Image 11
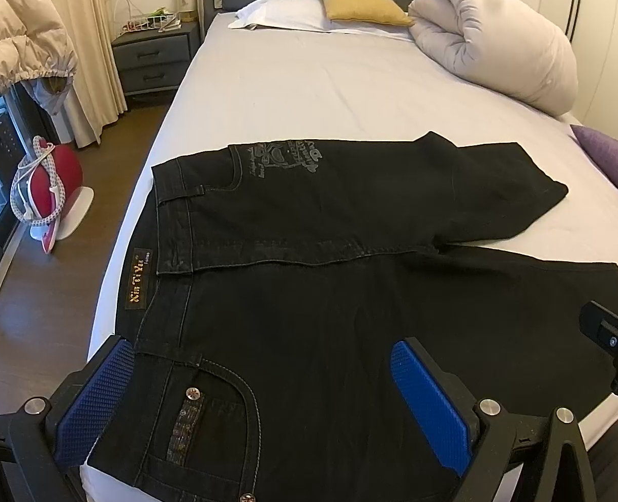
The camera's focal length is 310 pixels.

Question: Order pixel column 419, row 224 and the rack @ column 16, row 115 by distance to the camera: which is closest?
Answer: Pixel column 419, row 224 is nearer the lens.

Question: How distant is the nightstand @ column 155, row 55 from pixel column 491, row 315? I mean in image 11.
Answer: Around 178 cm.

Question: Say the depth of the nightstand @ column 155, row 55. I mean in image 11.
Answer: I'd say 128 cm.

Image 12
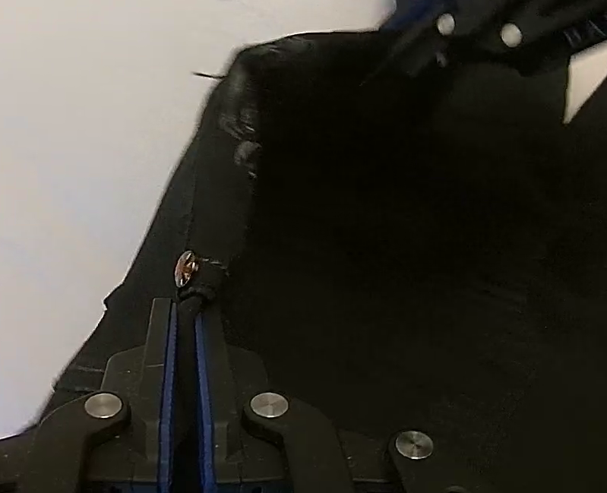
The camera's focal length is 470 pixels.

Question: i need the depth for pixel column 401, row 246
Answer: Close to 23 cm.

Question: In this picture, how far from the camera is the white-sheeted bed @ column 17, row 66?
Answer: Around 29 cm.

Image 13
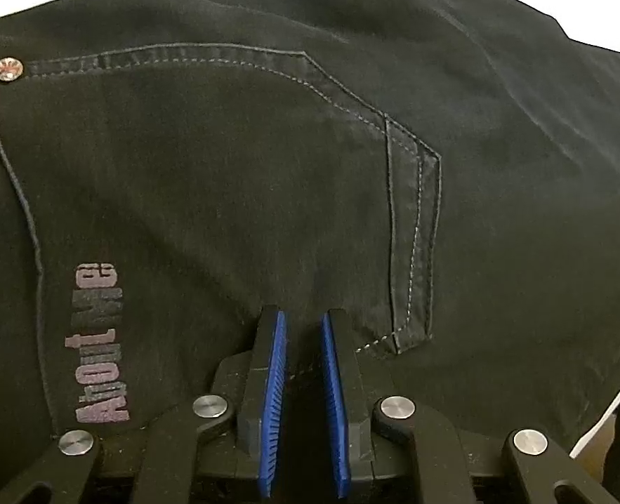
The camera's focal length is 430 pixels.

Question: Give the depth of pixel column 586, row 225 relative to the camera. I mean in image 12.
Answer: 26 cm from the camera.

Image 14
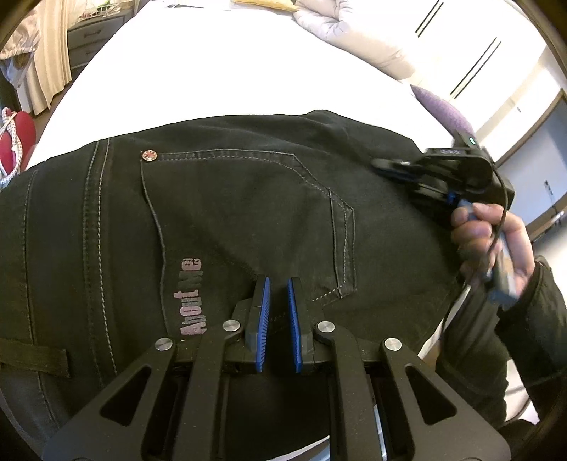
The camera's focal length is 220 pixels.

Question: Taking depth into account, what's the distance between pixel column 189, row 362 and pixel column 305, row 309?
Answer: Around 6 cm, point to point.

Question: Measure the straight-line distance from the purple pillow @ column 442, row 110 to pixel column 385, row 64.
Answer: The distance is about 42 cm.

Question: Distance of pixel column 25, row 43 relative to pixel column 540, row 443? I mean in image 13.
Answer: ~24 cm

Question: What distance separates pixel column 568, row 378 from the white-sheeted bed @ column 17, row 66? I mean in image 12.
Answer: Approximately 42 cm.

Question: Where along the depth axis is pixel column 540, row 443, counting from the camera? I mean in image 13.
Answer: Estimated at 7 cm.

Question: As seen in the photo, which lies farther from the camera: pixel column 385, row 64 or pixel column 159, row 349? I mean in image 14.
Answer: Farther: pixel column 385, row 64

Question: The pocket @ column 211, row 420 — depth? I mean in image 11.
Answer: 20 cm or so.

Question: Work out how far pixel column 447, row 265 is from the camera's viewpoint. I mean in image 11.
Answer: Approximately 31 cm.

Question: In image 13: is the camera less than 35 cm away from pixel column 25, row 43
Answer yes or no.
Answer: Yes.

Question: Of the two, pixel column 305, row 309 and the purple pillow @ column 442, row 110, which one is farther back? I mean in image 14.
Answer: The purple pillow @ column 442, row 110 sits farther back.

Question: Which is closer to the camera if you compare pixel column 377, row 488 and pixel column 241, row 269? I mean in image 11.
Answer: That's pixel column 377, row 488.

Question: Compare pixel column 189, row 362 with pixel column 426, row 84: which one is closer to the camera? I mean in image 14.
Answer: The nearer one is pixel column 189, row 362.

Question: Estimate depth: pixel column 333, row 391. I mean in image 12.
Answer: 19 cm, roughly.

